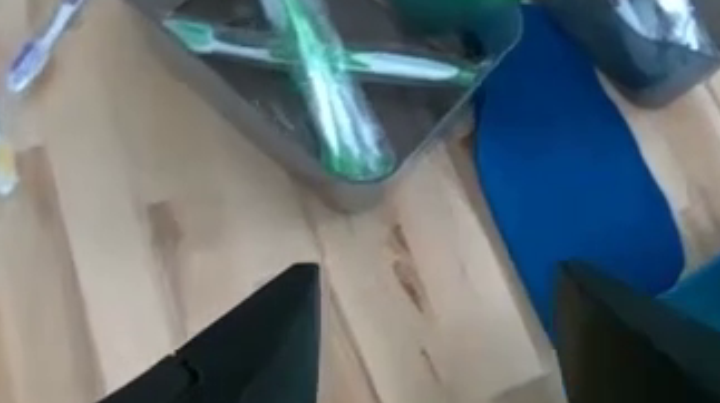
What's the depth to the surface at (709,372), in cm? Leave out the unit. 6.9
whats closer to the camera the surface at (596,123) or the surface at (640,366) surface at (640,366)
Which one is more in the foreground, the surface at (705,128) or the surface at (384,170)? surface at (384,170)
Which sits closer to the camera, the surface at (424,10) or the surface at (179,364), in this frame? surface at (179,364)
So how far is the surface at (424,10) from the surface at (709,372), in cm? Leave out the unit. 40.2
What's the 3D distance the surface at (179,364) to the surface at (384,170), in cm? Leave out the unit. 31.9
